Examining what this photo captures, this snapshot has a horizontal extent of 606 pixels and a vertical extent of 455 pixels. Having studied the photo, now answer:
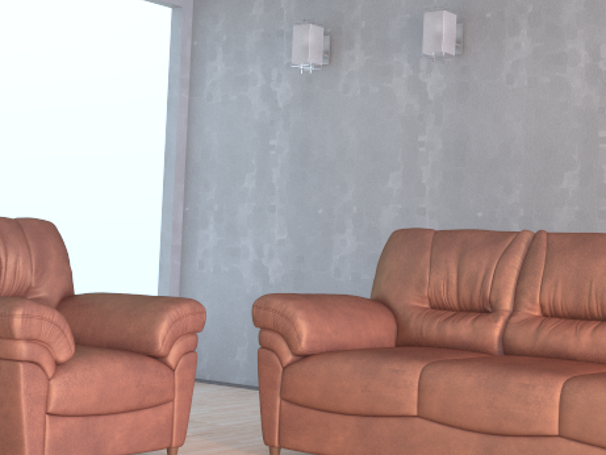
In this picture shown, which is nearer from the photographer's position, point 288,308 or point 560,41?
point 288,308

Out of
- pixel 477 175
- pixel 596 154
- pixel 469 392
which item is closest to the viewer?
pixel 469 392

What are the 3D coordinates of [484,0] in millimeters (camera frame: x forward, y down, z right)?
(6116, -1195, 957)

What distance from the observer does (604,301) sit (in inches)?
178

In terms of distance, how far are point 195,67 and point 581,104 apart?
2.66 metres

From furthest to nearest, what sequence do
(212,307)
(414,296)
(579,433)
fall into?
(212,307), (414,296), (579,433)

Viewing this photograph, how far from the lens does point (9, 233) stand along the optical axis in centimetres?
477

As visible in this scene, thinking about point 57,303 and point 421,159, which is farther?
point 421,159

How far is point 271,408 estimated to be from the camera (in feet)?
15.2

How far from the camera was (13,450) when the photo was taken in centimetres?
397

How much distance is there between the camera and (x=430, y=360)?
14.1ft

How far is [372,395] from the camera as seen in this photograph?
4311 millimetres

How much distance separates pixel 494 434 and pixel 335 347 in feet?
2.92

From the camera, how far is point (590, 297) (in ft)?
14.9

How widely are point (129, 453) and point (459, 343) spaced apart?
1.41m

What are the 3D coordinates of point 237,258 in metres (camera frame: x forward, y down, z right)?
(7.10, 0.19, -0.40)

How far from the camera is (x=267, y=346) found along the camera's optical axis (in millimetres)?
4658

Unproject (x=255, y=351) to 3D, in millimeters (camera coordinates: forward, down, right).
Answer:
(6971, 742, -280)

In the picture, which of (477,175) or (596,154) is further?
(477,175)

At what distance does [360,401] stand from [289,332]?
0.43 metres

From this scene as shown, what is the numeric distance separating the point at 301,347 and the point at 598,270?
121 centimetres

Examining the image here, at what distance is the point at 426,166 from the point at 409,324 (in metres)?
1.53

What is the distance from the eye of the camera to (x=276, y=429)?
4.61 m
